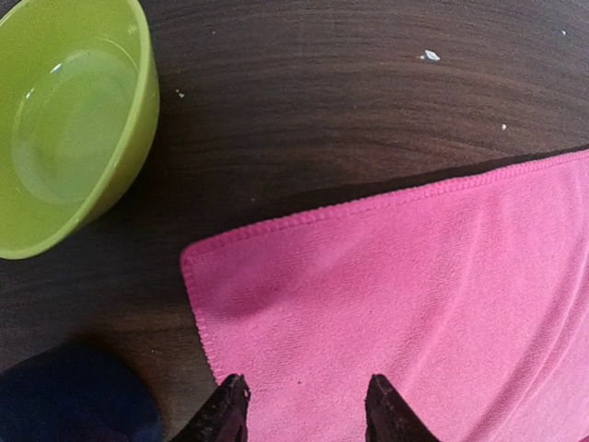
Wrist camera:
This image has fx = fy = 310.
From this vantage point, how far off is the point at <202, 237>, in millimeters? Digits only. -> 131
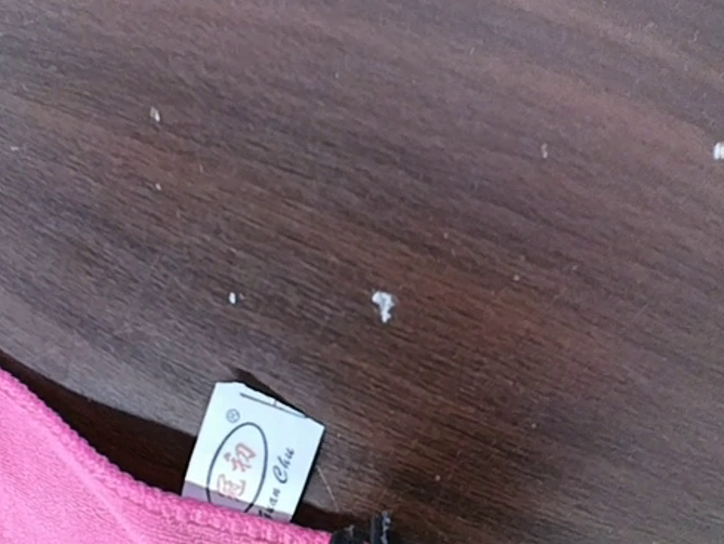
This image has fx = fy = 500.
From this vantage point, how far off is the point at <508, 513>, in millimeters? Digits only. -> 98
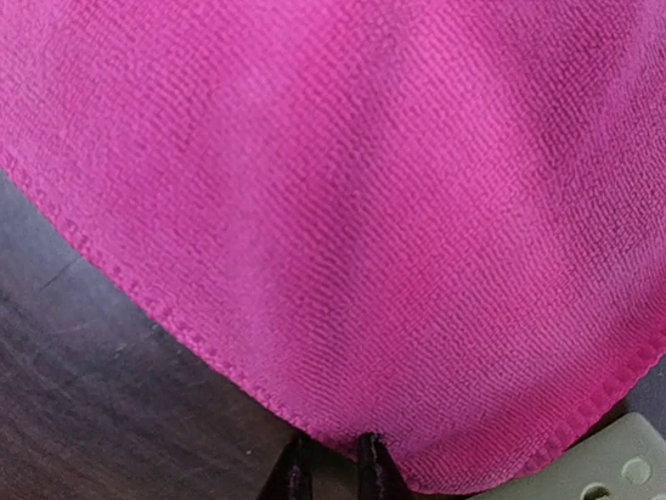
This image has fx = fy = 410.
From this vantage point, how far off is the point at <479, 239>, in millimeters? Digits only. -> 67
